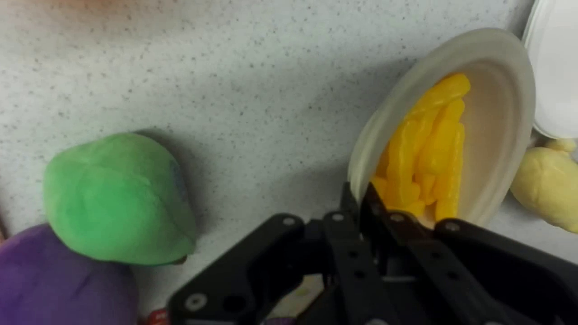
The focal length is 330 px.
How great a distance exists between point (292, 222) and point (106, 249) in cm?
8.8

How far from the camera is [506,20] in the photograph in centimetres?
22.5

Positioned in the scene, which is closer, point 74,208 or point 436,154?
point 74,208

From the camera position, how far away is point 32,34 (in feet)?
0.498

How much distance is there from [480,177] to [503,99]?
0.184 feet

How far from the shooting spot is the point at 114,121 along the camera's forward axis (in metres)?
0.179

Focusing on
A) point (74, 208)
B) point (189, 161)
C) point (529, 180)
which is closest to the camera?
point (74, 208)

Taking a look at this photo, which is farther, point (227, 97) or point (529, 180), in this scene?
point (529, 180)

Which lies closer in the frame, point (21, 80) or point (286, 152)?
point (21, 80)

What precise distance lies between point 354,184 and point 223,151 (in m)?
0.090

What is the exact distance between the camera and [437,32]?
0.700 ft

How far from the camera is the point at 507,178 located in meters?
0.212

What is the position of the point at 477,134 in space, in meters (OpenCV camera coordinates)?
(0.115, -0.018, 0.204)

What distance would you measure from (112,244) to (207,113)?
8.5 cm

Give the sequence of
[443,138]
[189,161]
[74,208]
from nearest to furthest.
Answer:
[74,208] < [443,138] < [189,161]

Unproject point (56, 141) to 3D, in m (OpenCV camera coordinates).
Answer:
(-0.123, -0.011, 0.175)

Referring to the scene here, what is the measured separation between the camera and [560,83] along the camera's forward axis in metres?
0.259

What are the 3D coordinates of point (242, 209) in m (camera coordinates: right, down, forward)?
(-0.033, 0.033, 0.231)

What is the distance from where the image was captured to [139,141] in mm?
165

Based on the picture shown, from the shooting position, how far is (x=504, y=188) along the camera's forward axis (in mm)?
215

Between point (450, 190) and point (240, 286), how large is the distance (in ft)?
0.522

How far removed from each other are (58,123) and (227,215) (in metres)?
0.112

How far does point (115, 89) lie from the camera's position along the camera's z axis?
17.2 cm
